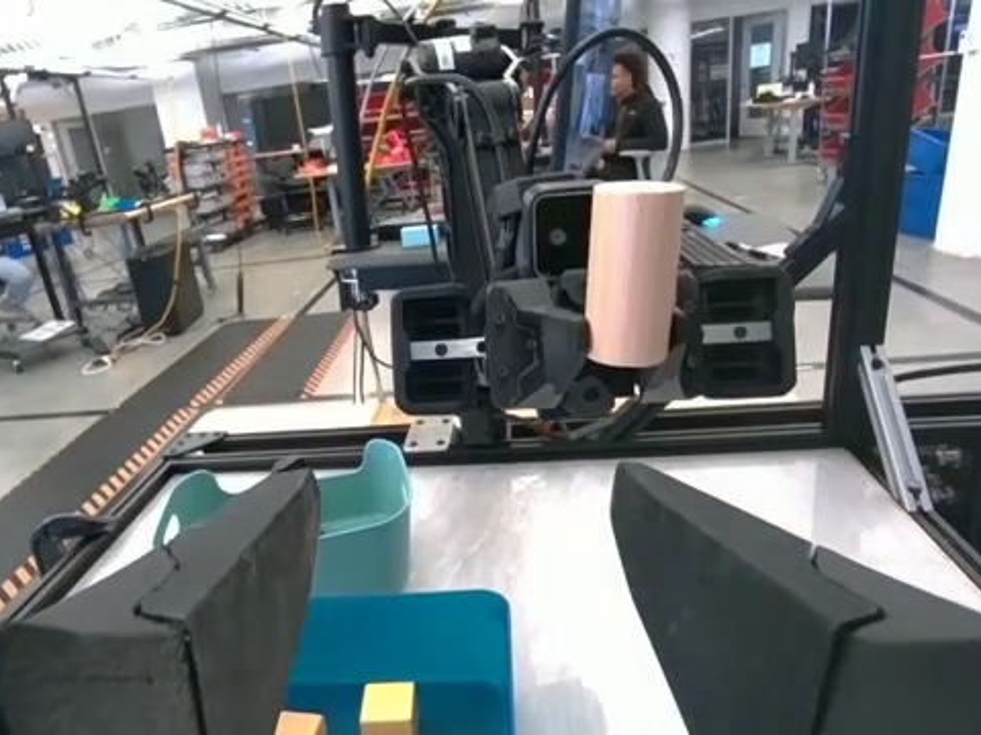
In the tool frame, the block located at (387, 697) is offset from the fingertips by 0.024 meters to the left, 0.266 meters down and 0.213 meters forward.
For the fingertips to be even with the blue bin located at (428, 640), the arm must advance 0.259 meters.
The TCP, moving up or down in the tool frame to center on the blue bin located at (428, 640), needs to go 0.264 meters down.
